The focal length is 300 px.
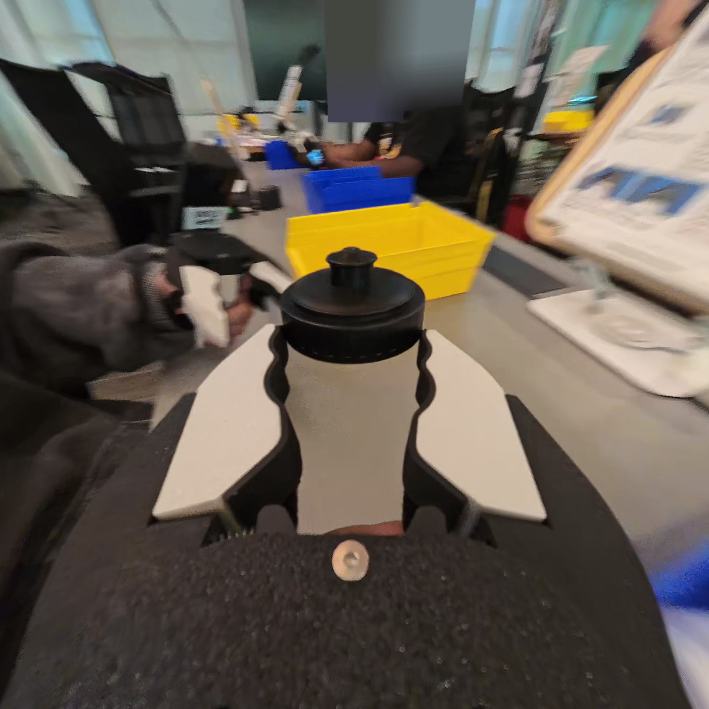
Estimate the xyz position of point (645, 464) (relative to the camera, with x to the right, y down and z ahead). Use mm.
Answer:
(283, 107, 289)

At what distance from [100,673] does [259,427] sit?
0.151 ft

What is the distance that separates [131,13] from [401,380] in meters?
5.596

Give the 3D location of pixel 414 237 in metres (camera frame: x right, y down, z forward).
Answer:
(0.129, -0.251, 0.640)

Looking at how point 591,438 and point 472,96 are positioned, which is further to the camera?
point 472,96

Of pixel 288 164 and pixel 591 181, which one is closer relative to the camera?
pixel 591 181

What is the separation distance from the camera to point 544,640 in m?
0.041

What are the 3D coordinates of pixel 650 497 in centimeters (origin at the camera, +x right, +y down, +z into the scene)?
(26.3, 12.7, 26.4)

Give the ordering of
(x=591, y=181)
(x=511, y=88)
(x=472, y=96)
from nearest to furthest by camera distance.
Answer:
(x=591, y=181) → (x=511, y=88) → (x=472, y=96)

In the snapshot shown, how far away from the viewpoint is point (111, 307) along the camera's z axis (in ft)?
1.146

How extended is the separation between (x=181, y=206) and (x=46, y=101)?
3.703 feet

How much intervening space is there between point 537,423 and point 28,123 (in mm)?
5517

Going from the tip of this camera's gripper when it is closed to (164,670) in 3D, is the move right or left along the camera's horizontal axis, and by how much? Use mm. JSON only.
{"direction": "left", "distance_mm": 24}

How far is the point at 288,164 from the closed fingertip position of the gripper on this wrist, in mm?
1728

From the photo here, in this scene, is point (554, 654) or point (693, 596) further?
point (693, 596)

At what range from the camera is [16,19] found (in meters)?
3.103

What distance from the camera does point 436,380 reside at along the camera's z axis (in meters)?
0.095

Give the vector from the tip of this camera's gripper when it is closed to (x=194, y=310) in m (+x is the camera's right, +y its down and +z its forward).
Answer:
(-0.130, -0.025, 0.099)

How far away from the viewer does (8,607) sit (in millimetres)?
212

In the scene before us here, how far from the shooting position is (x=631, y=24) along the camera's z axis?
418.7 centimetres

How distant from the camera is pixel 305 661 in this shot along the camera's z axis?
0.129 feet

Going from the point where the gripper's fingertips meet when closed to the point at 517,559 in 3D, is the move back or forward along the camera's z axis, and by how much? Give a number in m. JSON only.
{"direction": "back", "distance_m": 0.090}

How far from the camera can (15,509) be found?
0.242 m

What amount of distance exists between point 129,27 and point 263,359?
18.641 feet

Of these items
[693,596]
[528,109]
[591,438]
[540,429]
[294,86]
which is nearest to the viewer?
[540,429]

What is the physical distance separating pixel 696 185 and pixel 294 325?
447mm

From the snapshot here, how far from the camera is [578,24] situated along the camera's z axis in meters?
4.340
